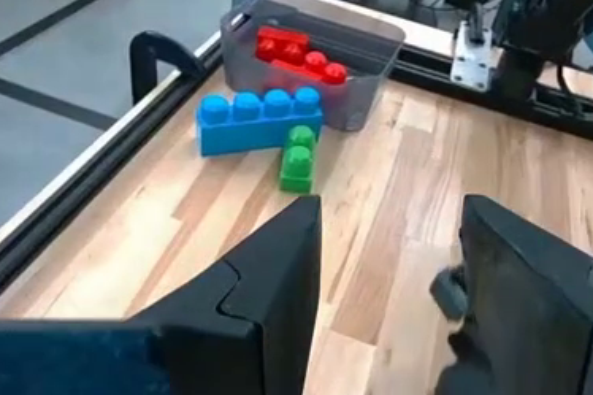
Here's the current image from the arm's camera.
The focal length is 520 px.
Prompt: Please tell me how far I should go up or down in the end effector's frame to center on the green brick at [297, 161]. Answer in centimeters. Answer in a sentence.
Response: The up/down offset of the green brick at [297, 161] from the tool axis, in the tool frame, is 13.7 cm down.

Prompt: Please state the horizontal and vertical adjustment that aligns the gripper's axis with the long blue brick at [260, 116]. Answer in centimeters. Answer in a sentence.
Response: To center the long blue brick at [260, 116] on the tool axis, the gripper moves 10.3 cm to the left and 10.9 cm down.

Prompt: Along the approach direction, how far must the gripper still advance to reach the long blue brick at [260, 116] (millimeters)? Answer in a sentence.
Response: In the gripper's forward direction, the gap from the tips to the long blue brick at [260, 116] measures 399 mm.

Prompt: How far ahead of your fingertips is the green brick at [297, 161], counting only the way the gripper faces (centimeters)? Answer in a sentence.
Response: Measured along the approach axis, the fingertips are short of the green brick at [297, 161] by 35.2 cm.

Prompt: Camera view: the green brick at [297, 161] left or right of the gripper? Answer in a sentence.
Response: The green brick at [297, 161] lies to the gripper's left.

